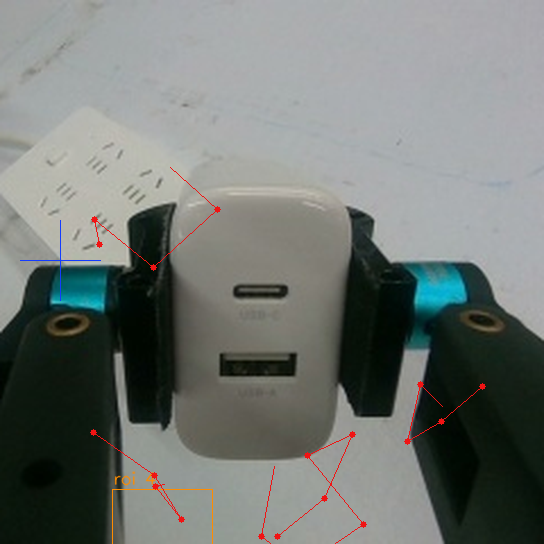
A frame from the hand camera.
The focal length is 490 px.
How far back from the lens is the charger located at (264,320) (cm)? 9.6 centimetres
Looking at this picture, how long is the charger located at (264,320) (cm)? 6.1 centimetres
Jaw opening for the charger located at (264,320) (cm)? 3.3 centimetres
